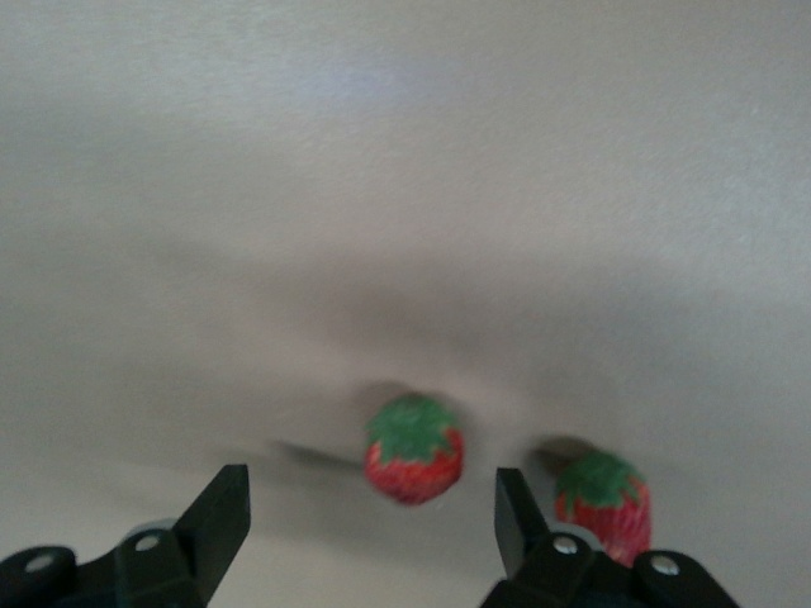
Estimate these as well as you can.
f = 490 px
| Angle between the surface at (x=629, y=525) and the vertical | 78° |
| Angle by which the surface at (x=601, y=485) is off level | 61° |
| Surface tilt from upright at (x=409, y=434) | 47° |
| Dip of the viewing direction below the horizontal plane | 75° |
